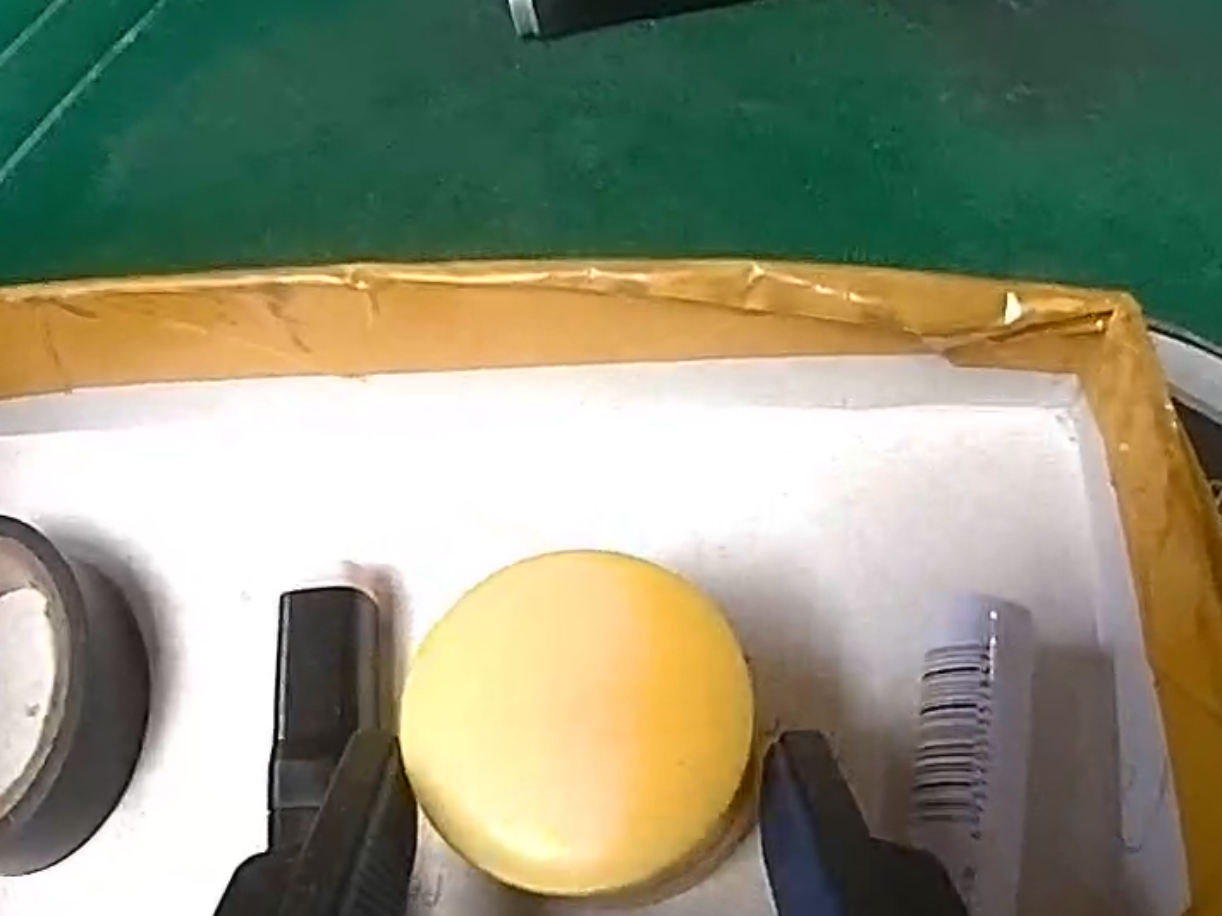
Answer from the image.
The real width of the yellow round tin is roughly 38 millimetres.
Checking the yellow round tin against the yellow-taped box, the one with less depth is the yellow round tin.
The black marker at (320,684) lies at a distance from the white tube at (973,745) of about 87 millimetres.
